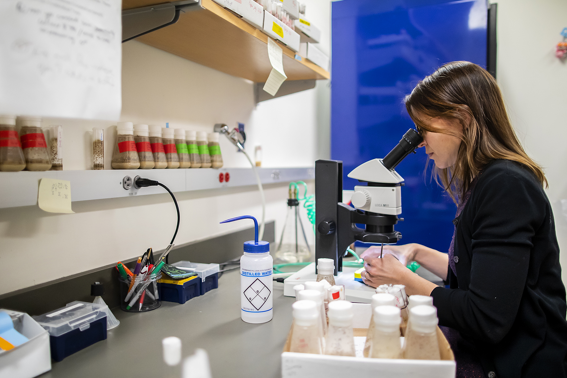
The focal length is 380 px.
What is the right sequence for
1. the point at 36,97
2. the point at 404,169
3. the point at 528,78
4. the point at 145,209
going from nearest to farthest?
the point at 36,97 < the point at 145,209 < the point at 404,169 < the point at 528,78

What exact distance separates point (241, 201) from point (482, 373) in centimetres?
112

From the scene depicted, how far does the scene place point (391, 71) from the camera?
2218 mm

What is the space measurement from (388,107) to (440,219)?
71 centimetres

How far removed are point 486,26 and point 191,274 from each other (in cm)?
197

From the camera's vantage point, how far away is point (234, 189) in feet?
5.43

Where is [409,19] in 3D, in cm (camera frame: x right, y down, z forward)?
(71, -95, 216)

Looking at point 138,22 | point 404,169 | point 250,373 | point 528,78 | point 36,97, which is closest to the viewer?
point 36,97

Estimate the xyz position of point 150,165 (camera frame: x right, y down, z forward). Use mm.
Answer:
(-383, -68, 1107)

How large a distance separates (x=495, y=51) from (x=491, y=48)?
0.09 feet

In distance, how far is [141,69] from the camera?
3.84 feet

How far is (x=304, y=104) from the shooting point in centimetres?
251

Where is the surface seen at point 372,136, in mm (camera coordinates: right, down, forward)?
(528, -313, 2282)

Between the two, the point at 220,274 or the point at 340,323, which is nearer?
the point at 340,323

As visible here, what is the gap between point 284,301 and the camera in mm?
1083

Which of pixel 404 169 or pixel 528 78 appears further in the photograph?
pixel 528 78

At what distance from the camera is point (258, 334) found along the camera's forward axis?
2.85ft

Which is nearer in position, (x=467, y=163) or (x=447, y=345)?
(x=447, y=345)

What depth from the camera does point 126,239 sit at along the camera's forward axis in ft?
3.75

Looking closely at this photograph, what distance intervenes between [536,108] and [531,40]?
462mm

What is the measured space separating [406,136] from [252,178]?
804 millimetres

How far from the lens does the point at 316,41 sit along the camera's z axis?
150 cm

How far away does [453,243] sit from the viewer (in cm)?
112
